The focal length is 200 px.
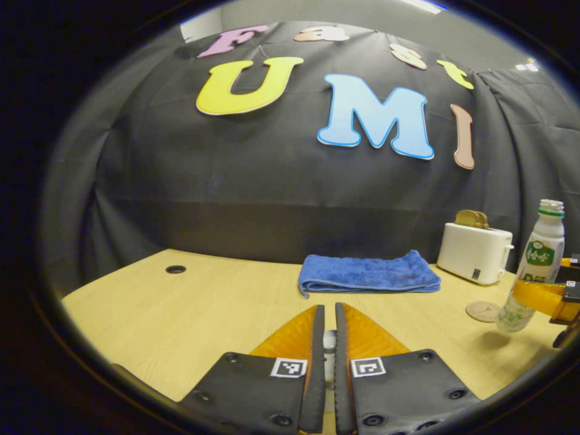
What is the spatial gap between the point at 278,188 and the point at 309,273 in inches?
10.02

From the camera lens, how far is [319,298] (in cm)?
35.7

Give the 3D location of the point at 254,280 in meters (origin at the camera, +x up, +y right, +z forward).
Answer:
(-0.166, -0.089, 0.434)

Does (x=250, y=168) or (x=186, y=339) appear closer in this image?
(x=186, y=339)

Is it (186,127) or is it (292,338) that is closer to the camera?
(292,338)

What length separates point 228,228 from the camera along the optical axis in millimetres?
534

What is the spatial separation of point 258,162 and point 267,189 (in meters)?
0.087

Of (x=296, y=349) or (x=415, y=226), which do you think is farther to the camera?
(x=415, y=226)

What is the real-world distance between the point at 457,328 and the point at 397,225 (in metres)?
0.383

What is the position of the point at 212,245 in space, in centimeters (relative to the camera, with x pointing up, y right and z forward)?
(-9.4, -24.1, 55.8)

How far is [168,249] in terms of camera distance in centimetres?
59.1

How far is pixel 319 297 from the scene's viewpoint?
0.359 m

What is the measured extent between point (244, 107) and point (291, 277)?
557 millimetres

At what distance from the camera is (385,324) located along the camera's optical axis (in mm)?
244

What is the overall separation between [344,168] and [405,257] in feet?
1.158

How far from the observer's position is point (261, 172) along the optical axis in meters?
0.500

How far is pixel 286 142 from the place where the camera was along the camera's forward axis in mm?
490

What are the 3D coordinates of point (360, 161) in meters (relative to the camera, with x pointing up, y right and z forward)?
(0.178, 0.190, 0.485)

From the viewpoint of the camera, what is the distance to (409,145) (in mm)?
469

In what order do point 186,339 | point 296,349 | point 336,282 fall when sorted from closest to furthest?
point 296,349 → point 186,339 → point 336,282

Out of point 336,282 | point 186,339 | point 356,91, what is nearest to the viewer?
point 186,339

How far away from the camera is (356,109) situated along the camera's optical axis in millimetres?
468

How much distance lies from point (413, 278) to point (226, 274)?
1.512 ft
